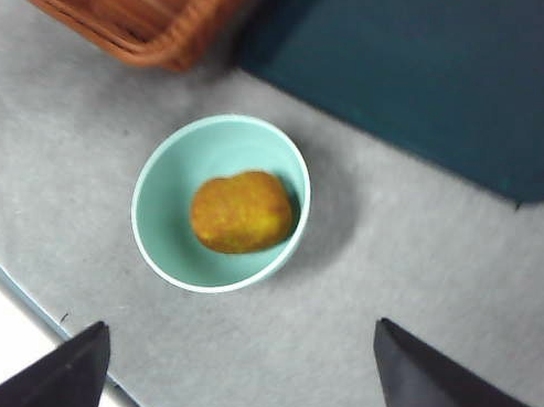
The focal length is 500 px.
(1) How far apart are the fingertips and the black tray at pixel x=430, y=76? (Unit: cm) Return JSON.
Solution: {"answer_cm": 29.5}
